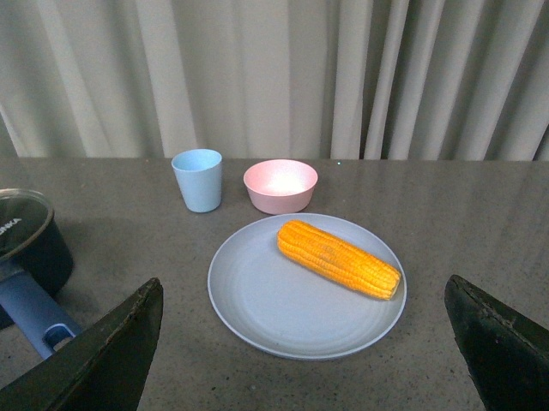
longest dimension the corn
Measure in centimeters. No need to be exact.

15 cm

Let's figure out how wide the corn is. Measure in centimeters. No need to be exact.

5 cm

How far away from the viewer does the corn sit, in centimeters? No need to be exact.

40 cm

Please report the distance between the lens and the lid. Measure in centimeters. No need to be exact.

44 cm

